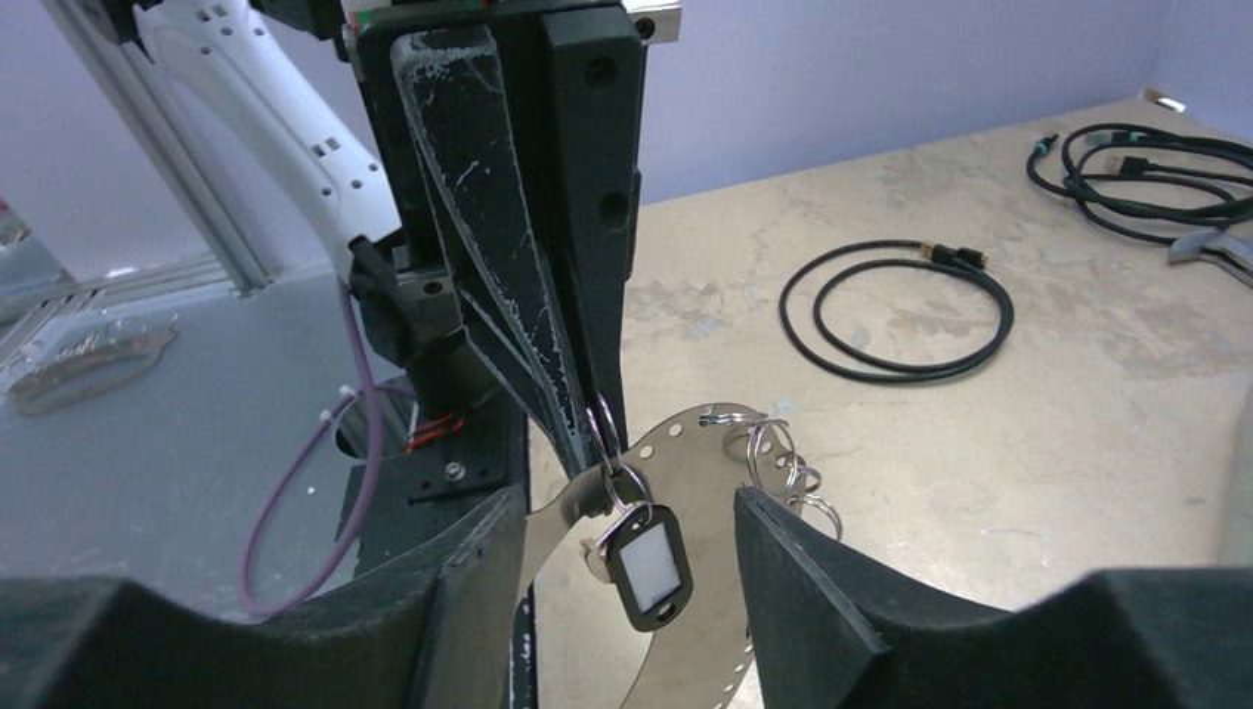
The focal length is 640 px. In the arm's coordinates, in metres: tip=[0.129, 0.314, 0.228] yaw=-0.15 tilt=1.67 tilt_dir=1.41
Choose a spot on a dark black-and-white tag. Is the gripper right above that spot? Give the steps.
Dark black-and-white tag: at (649, 566)
Spot straight below the gripper: (652, 556)
Offset right in the image ≈ -0.002 m
Offset up in the image ≈ -0.002 m
Image right, in the arm's axes = (cos(yaw), sin(yaw)) = (cos(-0.15), sin(-0.15)) = (0.989, -0.149)
Image up, in the arm's axes = (-sin(yaw), cos(yaw)) = (0.149, 0.989)
Move = offset right × image right + offset up × image up = -0.002 × (0.989, -0.149) + (-0.002) × (0.149, 0.989) = (-0.002, -0.002) m
Goal = tip + move = (0.129, 0.314) + (-0.002, -0.002) = (0.127, 0.312) m
Length of the move = √((-0.002)² + (-0.002)²) = 0.003 m
Lined up (within 0.02 m)? 0.003 < 0.02, so yes
